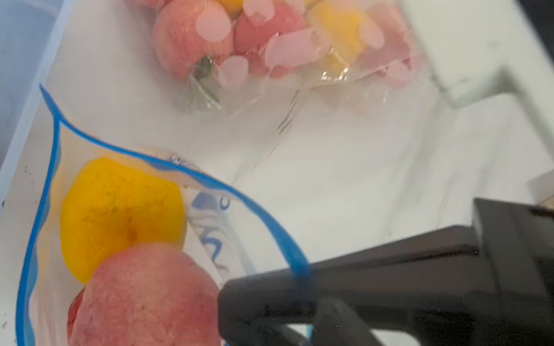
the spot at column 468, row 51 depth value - 0.105 meters
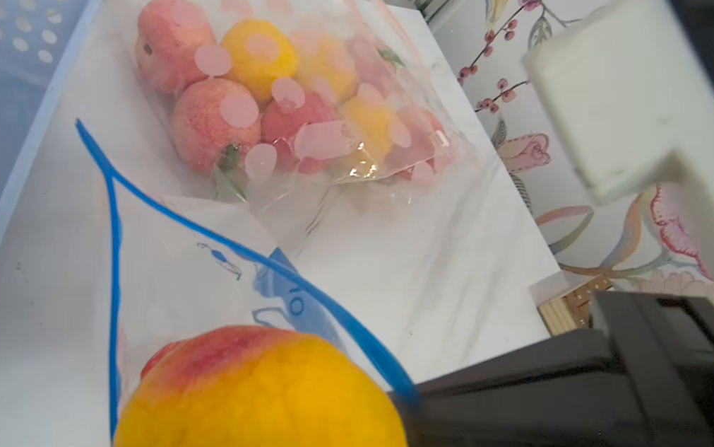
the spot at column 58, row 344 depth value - 0.228 meters
